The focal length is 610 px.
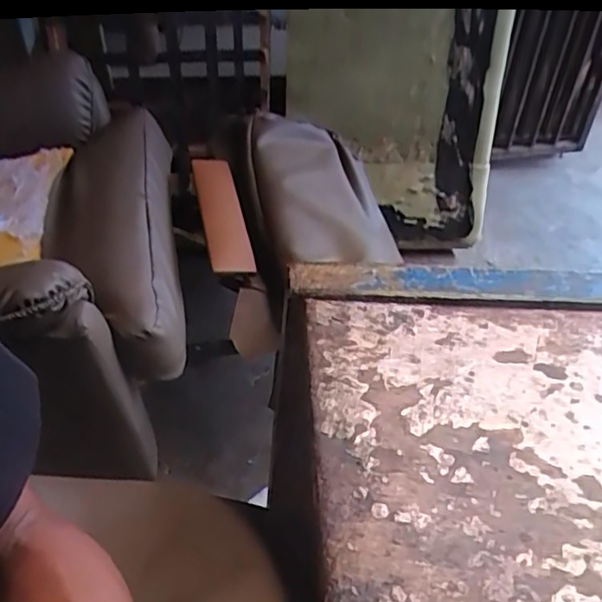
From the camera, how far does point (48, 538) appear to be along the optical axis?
340 millimetres

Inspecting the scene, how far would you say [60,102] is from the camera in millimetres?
1269

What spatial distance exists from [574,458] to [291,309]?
0.871 feet

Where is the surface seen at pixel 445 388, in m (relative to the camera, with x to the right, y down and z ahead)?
(0.118, 0.072, 0.503)

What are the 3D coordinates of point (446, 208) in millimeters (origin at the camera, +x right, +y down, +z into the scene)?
(400, -255, 1680)

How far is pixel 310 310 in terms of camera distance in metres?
0.556

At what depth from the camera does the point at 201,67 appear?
1465mm

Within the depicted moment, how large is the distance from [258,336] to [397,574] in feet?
2.297

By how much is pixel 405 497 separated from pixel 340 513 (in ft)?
0.159

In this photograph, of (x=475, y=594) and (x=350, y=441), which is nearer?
(x=475, y=594)

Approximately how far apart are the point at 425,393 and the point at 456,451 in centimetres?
5.6

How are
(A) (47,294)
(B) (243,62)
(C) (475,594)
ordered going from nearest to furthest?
1. (C) (475,594)
2. (A) (47,294)
3. (B) (243,62)

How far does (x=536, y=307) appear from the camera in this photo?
23.10 inches

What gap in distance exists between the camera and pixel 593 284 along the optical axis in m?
0.626

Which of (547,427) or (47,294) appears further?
(47,294)

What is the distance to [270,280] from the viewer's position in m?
1.091

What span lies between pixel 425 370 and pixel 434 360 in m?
0.016

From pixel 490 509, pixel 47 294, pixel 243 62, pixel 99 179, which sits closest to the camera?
pixel 490 509

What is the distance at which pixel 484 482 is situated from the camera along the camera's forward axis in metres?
0.445

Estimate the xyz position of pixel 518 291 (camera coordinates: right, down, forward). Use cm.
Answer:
(21.0, -0.9, 59.1)

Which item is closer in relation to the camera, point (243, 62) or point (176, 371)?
point (176, 371)

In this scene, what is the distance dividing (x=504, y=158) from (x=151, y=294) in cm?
164.5

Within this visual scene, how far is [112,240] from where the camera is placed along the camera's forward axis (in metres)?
1.071
